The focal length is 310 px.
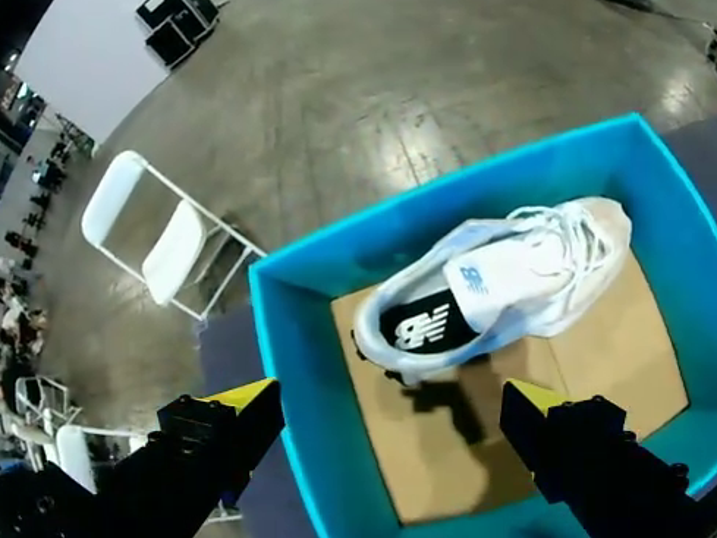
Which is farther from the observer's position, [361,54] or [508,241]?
[361,54]

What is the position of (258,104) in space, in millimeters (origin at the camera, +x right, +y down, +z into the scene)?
(-775, -1212, 2005)

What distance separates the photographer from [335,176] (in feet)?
4.803

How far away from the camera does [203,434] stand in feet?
0.223

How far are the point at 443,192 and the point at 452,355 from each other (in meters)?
0.121

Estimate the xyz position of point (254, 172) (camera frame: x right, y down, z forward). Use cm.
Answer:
(-63.1, -57.0, 171.9)

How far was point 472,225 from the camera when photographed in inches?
8.14

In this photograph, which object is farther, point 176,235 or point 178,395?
point 178,395

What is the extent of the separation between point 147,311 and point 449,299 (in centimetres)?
216.5

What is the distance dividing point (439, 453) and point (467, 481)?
0.146 ft

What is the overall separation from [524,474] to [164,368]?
75.92 inches

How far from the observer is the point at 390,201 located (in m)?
0.218

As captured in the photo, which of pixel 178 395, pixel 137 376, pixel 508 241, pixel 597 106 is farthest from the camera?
pixel 137 376

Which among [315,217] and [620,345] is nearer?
[620,345]

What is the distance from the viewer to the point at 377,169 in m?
1.386

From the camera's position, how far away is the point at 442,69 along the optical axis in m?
1.476

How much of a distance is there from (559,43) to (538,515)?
2.277 meters

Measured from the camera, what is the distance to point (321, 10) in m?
2.353

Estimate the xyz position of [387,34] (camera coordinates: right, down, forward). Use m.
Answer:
(0.161, -1.714, 1.788)

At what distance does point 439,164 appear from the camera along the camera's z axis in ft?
4.185

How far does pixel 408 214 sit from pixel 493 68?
1716 millimetres

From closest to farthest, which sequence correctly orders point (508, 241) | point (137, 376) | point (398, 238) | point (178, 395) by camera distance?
point (508, 241) < point (398, 238) < point (178, 395) < point (137, 376)

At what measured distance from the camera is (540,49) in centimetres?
129.6
